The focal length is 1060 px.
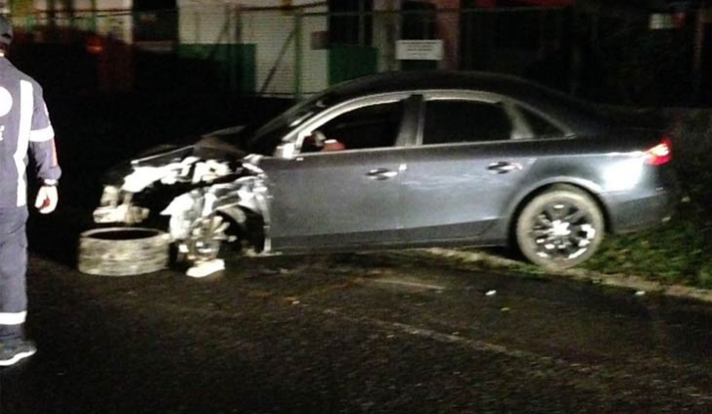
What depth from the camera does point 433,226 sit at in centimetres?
815

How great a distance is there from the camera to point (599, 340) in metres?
6.55

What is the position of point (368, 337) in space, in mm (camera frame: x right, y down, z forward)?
(75, 803, 6523)

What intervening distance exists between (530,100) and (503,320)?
202cm

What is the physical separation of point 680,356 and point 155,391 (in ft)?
10.0

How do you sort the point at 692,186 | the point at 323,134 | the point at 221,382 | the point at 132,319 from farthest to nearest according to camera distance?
the point at 692,186 > the point at 323,134 > the point at 132,319 > the point at 221,382

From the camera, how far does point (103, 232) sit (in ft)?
28.1

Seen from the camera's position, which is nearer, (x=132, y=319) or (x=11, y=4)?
(x=132, y=319)

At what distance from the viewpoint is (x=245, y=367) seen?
19.5 feet

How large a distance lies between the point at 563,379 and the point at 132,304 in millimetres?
3088

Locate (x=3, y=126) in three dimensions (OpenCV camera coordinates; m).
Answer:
(-1.90, -0.43, 5.71)

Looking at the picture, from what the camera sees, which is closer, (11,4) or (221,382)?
(221,382)

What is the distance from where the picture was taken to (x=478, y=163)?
8062mm

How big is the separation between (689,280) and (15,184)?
4974 mm

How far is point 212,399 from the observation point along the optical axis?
17.9 ft

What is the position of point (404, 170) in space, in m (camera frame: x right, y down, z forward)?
(0.37, -0.27, 8.02)

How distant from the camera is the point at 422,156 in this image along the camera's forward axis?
805 cm

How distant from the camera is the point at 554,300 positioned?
7.49m

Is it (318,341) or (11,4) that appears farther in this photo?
(11,4)

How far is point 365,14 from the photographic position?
1423 cm

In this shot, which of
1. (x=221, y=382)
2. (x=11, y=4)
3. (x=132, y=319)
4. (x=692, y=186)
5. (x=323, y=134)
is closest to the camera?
(x=221, y=382)

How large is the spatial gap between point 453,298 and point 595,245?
142 cm

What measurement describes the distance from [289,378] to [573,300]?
2.59 m
